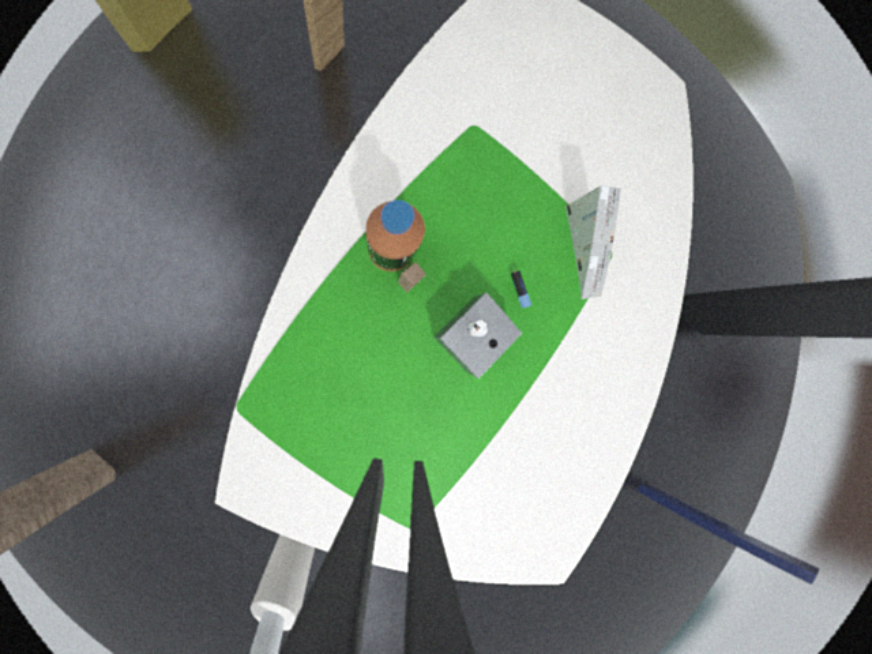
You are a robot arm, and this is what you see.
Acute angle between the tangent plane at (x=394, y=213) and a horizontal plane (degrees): 0 degrees
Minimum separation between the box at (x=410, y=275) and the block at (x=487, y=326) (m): 0.06 m
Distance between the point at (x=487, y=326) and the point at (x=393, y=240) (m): 0.14 m
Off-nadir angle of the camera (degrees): 10 degrees
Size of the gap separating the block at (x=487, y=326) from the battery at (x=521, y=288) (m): 0.04 m
